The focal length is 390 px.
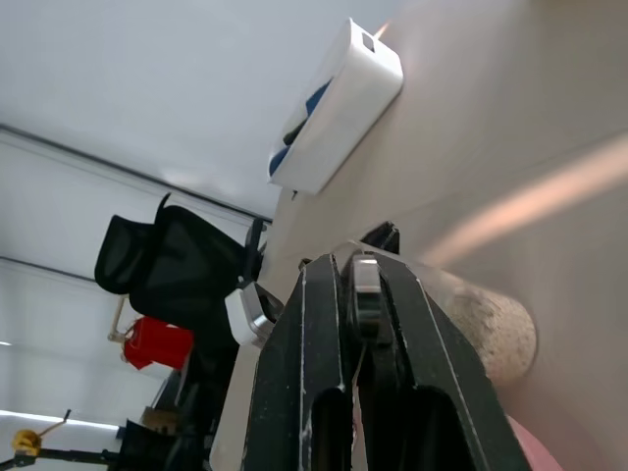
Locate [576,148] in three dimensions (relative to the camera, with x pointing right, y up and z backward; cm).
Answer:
(16.1, 5.2, -23.1)

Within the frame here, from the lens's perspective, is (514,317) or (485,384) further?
(514,317)

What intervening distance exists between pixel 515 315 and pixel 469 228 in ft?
0.304

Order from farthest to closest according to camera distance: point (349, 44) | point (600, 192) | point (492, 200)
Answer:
point (349, 44)
point (492, 200)
point (600, 192)

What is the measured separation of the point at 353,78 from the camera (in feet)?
1.467

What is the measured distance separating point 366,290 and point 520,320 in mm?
184

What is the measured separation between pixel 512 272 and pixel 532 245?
20mm

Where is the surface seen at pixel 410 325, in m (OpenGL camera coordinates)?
(0.018, -0.016, -0.067)

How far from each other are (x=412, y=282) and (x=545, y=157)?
225mm

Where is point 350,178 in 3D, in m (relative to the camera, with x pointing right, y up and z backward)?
(0.057, 0.079, -0.533)

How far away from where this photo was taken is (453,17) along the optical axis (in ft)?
1.378

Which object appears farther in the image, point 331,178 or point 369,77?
point 331,178

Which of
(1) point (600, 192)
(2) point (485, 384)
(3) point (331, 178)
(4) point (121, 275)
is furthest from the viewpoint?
(4) point (121, 275)

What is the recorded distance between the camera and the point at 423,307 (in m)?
0.072

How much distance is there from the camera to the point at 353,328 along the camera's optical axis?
0.068 meters

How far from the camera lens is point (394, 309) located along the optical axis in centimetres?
7.1

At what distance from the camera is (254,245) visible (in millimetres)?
1108

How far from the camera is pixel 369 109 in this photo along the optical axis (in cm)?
48.3

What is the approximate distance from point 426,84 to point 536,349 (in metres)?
0.316

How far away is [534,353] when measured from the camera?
21.1 cm

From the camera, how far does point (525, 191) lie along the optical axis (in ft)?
0.836

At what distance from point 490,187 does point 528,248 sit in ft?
0.211

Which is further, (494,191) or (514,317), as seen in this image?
(494,191)
